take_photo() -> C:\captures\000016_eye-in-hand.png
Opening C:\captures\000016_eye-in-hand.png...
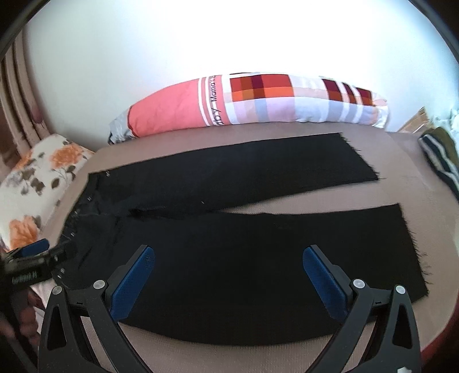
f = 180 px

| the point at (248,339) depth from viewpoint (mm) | 155 |
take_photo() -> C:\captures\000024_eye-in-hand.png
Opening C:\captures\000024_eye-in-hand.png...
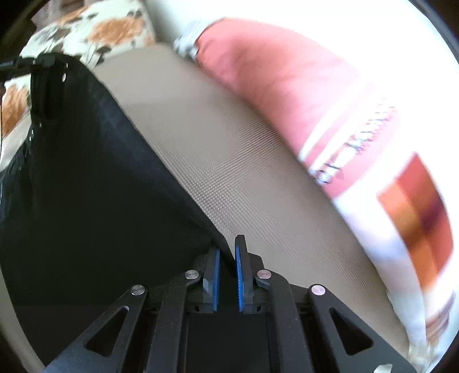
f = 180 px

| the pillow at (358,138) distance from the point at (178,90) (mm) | 275 |
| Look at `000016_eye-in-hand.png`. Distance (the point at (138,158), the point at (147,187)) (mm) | 180 |
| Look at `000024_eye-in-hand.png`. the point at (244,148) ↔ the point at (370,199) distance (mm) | 168 |
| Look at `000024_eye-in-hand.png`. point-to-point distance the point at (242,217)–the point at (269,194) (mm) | 44 |
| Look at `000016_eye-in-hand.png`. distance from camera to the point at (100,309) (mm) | 46 |
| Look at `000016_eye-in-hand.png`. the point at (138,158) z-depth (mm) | 474 |
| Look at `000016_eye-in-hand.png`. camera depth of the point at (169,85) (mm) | 500 |
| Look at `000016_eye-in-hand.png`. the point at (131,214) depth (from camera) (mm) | 304 |
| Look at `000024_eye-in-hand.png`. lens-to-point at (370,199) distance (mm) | 150 |
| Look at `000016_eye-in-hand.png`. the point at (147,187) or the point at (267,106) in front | point at (147,187) |
